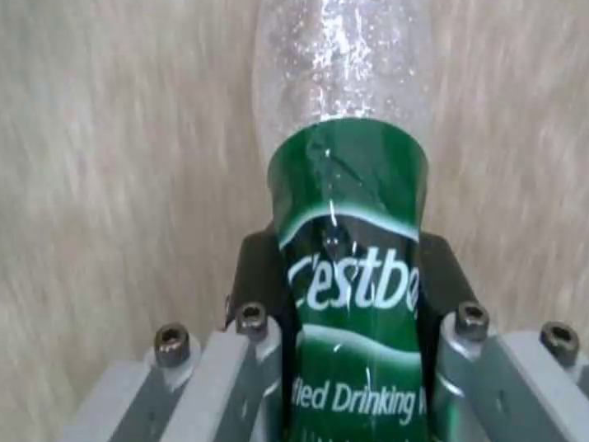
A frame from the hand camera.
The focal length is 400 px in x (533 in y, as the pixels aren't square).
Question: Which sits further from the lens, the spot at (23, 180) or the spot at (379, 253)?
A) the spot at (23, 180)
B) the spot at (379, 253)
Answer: A

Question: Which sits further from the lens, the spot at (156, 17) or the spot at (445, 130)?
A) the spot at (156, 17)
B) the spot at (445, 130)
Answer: A

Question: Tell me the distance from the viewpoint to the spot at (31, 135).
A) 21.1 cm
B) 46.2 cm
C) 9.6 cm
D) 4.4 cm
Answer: A

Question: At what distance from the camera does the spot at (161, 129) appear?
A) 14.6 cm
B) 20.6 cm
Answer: B

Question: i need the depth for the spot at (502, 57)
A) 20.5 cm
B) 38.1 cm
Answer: A

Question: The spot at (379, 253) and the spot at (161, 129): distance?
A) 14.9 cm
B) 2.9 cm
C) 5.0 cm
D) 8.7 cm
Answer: A

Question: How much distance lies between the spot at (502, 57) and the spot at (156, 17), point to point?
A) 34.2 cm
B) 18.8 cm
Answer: B

